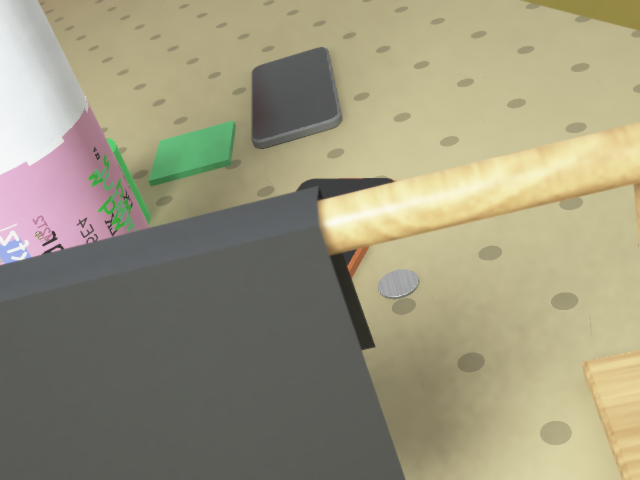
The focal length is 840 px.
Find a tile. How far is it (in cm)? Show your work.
Pixel: (193, 153)
Endpoints: (153, 164), (233, 142)
Span in pixels = sqrt((233 - 153)^2 + (164 - 142)^2) = 83 px
Actual span: about 6.4 cm
Depth = focal length * actual span / span in pixels = 840 * 6.4 / 83 = 64.8 cm
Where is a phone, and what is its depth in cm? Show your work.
Pixel: (293, 98)
Endpoints: (251, 109), (335, 85)
Span in pixels = sqrt((335 - 251)^2 + (109 - 85)^2) = 87 px
Actual span: about 6.9 cm
Depth = focal length * actual span / span in pixels = 840 * 6.9 / 87 = 66.6 cm
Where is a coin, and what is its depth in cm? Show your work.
Pixel: (398, 284)
Endpoints: (378, 284), (418, 284)
Span in pixels = 418 - 378 = 40 px
Actual span: about 2.2 cm
Depth = focal length * actual span / span in pixels = 840 * 2.2 / 40 = 46.2 cm
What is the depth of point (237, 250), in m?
0.214
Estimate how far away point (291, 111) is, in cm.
64.2
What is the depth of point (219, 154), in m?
0.625
